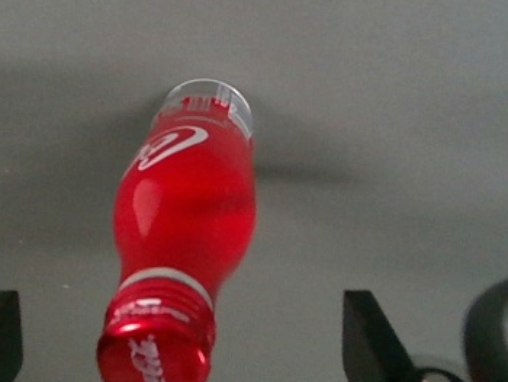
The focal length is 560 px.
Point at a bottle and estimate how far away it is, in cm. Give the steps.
Location: (185, 196)
Opposite edges: (115, 236), (245, 252)
Size in pixels = sqrt((245 - 115)^2 + (252 - 236)^2) = 131 px
Actual size: about 4.4 cm
Depth = focal length * actual size / size in pixels = 560 * 4.4 / 131 = 18.8 cm
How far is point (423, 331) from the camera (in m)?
0.335
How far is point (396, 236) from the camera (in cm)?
31.9
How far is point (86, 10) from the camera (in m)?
0.288
